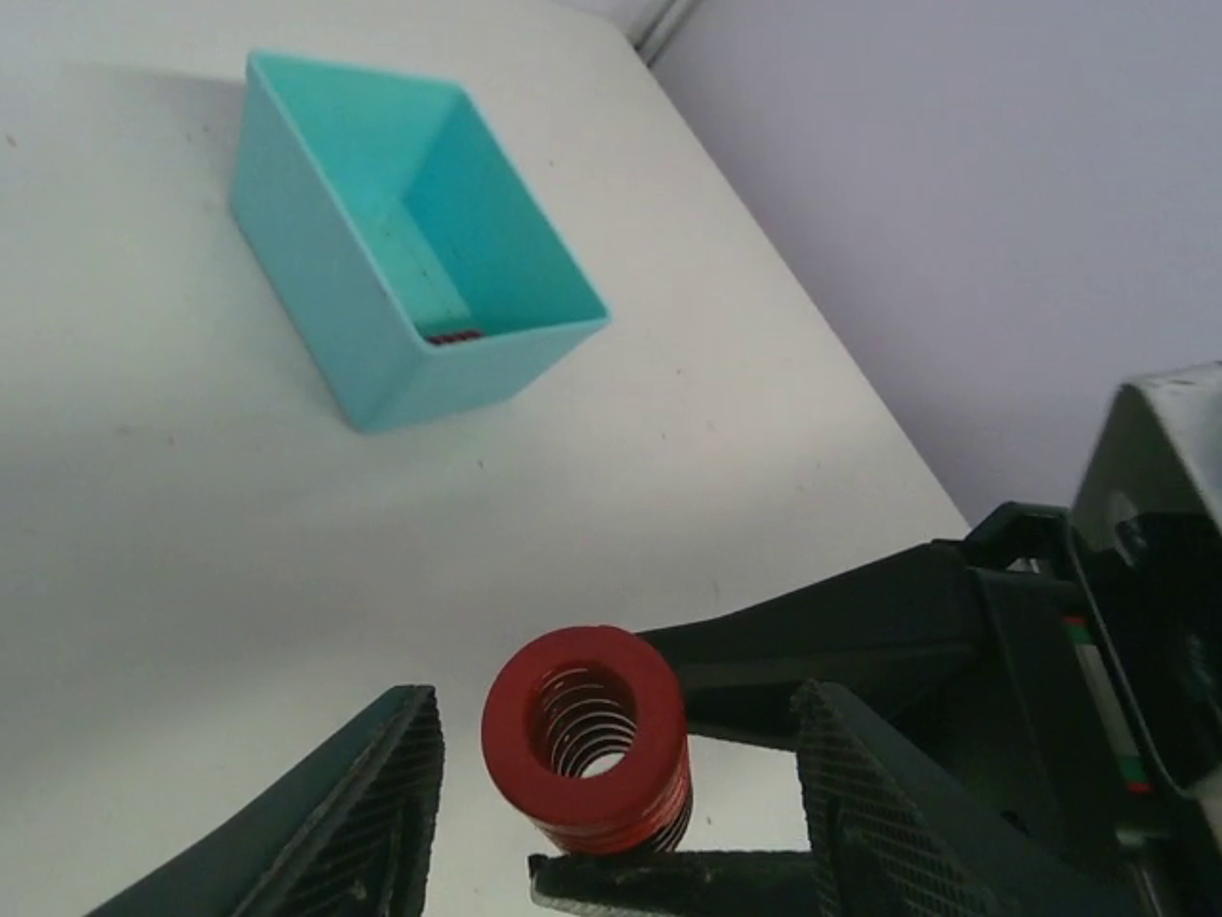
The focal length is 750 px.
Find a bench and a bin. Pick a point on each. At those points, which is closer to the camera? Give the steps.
Bench: pixel (155, 574), depth ≈ 23.6 cm
Bin: pixel (316, 287), depth ≈ 29.0 cm
Compare the depths: 23.6 < 29.0
Closer to the camera: bench
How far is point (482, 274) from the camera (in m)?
0.365
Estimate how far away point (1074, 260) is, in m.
0.573
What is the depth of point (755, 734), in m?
0.149
